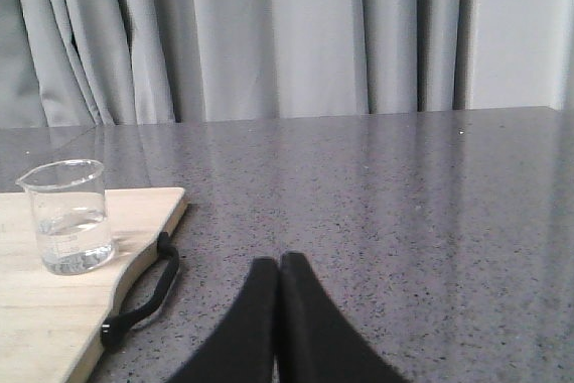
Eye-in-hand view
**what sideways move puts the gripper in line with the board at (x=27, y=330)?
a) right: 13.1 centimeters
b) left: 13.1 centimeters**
b

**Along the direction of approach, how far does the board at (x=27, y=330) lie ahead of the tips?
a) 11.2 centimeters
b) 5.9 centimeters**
a

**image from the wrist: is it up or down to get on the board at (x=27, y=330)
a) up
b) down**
b

